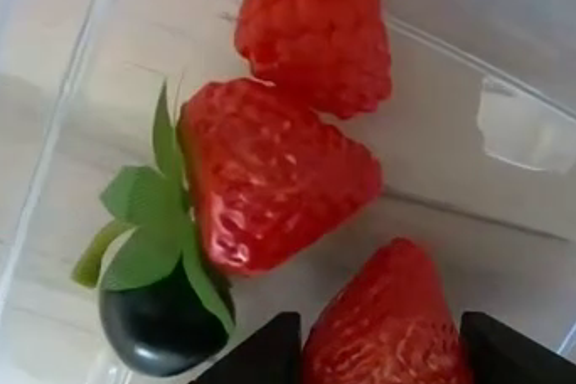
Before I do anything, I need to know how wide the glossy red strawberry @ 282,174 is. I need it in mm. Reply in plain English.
The span of the glossy red strawberry @ 282,174 from edge to edge is 25 millimeters.
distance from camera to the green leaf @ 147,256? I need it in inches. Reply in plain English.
Seen from the camera, the green leaf @ 147,256 lies at a depth of 3.7 inches.
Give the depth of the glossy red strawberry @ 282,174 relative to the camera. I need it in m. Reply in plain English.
From where the picture was taken, the glossy red strawberry @ 282,174 is about 0.085 meters away.
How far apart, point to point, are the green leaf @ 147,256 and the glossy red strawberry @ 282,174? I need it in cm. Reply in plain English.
A straight line from the green leaf @ 147,256 to the glossy red strawberry @ 282,174 would be 2.8 centimeters long.
